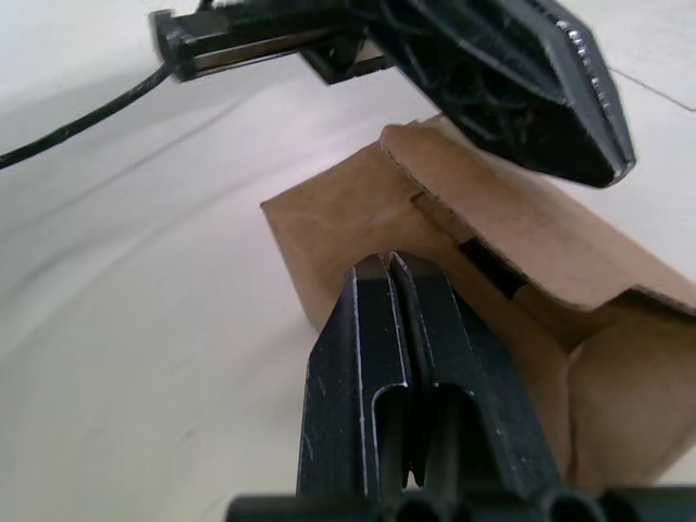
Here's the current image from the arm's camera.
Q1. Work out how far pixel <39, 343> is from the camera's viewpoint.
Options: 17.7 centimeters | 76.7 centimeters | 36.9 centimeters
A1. 17.7 centimeters

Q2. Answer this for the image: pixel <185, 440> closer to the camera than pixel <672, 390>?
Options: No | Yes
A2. No

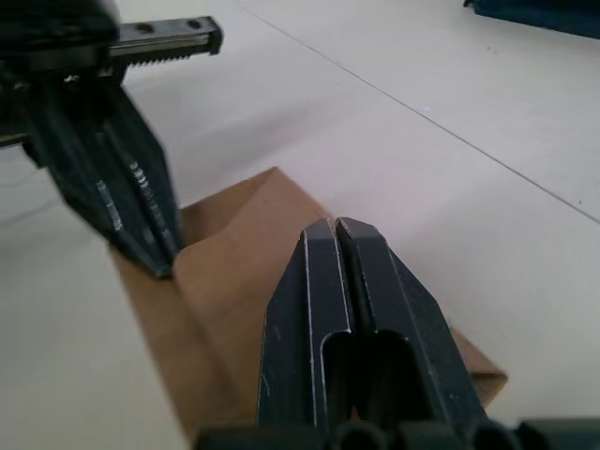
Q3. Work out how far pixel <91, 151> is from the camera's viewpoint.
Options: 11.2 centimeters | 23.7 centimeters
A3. 11.2 centimeters

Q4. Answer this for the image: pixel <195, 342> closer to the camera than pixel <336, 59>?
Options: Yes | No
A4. Yes

